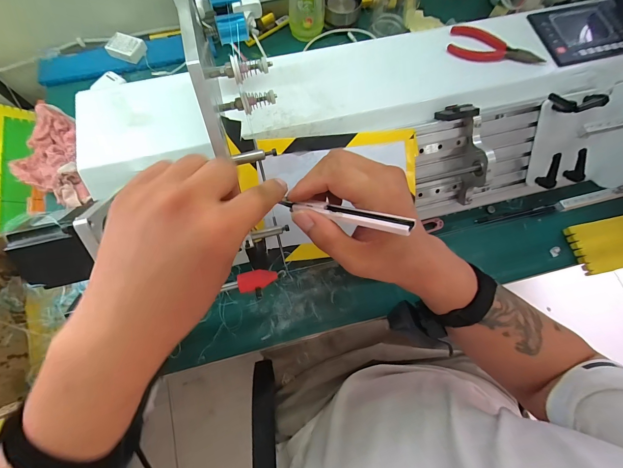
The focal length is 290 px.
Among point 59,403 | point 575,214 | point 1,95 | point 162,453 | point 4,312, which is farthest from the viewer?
point 162,453

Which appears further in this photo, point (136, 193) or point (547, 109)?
point (547, 109)

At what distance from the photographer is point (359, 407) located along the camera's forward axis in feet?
1.324

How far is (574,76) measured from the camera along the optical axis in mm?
380

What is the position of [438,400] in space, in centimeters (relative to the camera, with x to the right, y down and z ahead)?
(14.6, 19.2, 34.6)

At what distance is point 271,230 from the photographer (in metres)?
0.303

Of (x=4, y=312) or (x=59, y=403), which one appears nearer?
(x=59, y=403)

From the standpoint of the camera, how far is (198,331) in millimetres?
407

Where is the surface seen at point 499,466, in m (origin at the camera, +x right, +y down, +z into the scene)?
(0.147, 0.181, 0.235)

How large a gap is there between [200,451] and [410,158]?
1189 millimetres

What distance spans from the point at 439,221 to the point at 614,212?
281 millimetres

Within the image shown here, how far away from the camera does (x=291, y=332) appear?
15.80 inches

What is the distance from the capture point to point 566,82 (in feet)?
1.255

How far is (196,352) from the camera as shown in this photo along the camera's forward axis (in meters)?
0.398

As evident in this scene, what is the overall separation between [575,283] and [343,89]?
1.483m

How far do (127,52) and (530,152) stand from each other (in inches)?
26.59

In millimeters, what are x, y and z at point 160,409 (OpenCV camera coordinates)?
(-534, 619, 1043)

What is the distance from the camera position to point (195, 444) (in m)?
1.031

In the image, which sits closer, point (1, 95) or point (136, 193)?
point (136, 193)

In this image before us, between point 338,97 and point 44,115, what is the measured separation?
46.7 centimetres

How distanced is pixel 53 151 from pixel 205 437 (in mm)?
1029

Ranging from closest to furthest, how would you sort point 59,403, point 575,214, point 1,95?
point 59,403 → point 575,214 → point 1,95

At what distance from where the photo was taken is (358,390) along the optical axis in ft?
1.472
